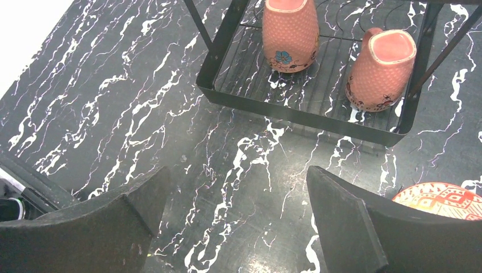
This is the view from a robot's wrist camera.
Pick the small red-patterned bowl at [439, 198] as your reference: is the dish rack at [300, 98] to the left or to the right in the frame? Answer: left
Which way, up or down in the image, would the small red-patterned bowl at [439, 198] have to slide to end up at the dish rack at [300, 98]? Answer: up
